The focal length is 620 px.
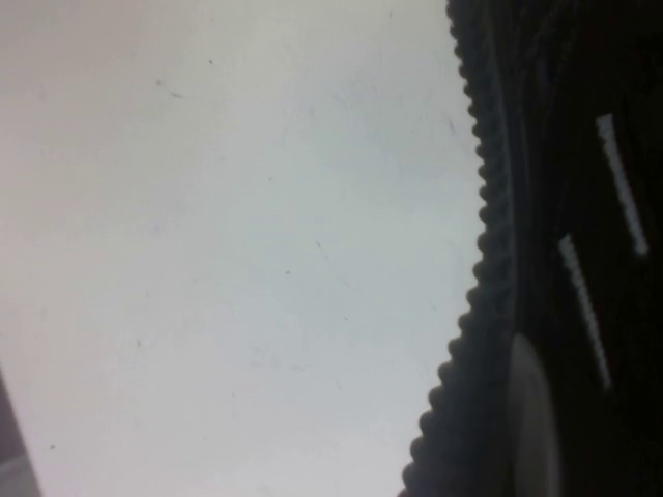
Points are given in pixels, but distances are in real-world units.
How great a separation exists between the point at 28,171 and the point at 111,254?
0.062 meters

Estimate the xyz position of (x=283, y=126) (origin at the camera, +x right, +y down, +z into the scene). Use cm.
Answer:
(-2.3, -7.5, 36.5)

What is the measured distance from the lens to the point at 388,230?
37.3 centimetres

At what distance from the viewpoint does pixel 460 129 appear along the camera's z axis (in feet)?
1.261

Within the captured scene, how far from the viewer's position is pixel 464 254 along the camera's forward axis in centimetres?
38.1

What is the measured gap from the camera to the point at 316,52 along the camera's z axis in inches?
14.56

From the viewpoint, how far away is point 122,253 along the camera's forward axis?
34.7cm

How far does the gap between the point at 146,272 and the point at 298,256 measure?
86 millimetres

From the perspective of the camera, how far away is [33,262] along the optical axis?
1.110ft

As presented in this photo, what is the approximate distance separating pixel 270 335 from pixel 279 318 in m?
0.011

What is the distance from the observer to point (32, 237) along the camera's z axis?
33.9 centimetres

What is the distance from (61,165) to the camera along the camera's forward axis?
34.3 centimetres

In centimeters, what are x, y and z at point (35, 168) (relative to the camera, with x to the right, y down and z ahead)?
(-15.5, -4.7, 34.1)

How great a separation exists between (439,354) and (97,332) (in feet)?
0.646

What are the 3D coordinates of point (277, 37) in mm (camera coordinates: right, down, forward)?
(-27, -127, 366)

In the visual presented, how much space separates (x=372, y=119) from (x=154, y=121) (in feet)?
0.414

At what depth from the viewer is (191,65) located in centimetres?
35.7

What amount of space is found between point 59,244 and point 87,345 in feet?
0.186
